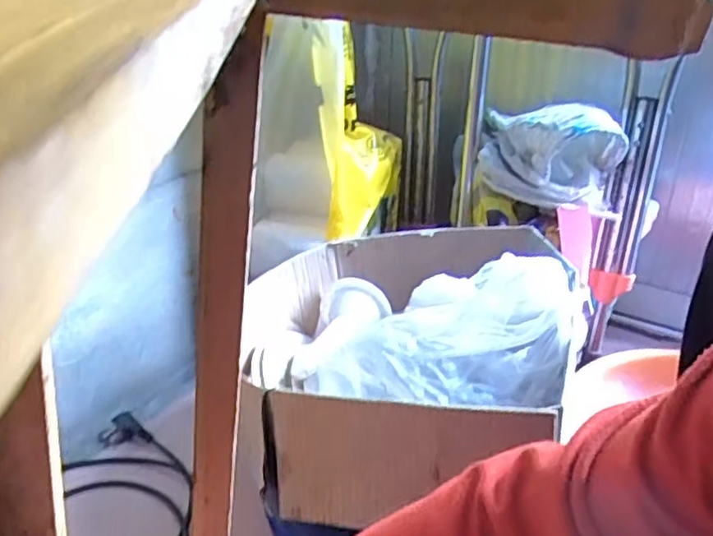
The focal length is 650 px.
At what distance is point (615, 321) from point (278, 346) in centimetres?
60.2

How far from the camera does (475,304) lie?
68.2 centimetres

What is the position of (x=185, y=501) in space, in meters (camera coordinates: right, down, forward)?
(-0.215, 0.293, 0.812)

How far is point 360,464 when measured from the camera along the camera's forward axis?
0.567 m

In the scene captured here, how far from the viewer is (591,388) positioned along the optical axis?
826 mm

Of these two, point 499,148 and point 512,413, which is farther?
point 499,148

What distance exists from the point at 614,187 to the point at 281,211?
0.484m

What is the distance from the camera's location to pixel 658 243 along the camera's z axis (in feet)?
3.500

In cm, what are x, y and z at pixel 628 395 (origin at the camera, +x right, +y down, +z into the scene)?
(34.7, 16.2, 82.5)

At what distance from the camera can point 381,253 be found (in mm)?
848

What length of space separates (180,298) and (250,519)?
1.142ft

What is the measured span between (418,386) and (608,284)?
43.9cm

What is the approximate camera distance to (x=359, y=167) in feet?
2.977

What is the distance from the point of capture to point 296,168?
3.178ft

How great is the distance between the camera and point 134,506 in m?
0.788

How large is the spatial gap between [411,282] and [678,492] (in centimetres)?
63.0

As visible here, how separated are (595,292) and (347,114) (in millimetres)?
452

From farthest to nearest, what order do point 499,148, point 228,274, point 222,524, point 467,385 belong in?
point 499,148, point 467,385, point 222,524, point 228,274

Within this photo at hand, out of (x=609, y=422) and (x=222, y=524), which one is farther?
(x=222, y=524)

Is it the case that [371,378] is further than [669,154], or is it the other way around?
[669,154]

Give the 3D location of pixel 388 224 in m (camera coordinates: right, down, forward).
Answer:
(0.055, -0.075, 1.121)

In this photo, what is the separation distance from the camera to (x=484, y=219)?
92.6 cm

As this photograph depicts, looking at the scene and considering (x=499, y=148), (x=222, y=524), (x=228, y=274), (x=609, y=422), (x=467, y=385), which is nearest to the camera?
(x=609, y=422)
